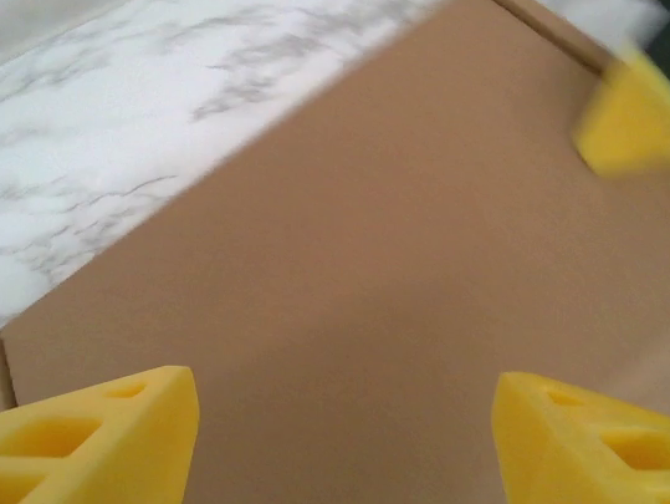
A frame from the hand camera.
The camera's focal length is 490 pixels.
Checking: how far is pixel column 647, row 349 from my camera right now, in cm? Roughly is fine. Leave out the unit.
15

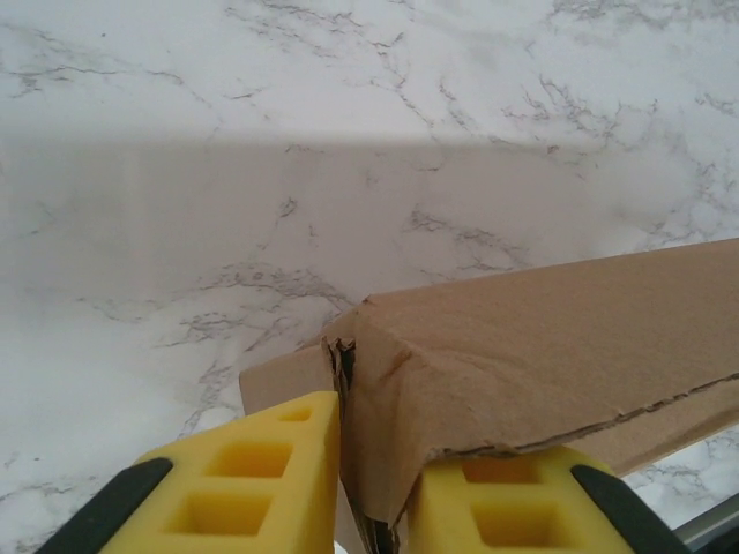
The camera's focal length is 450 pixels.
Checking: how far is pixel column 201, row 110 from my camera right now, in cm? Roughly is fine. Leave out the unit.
25

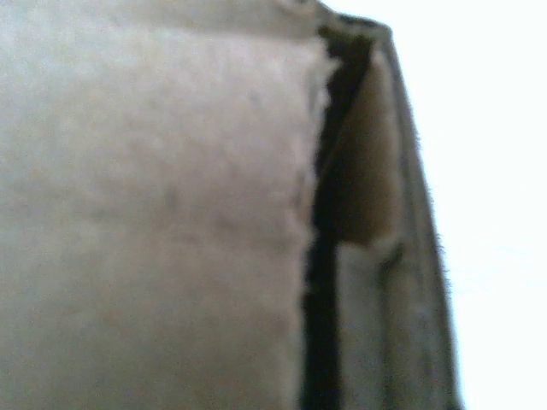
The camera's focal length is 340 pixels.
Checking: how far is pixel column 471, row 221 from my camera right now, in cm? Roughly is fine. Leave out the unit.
20

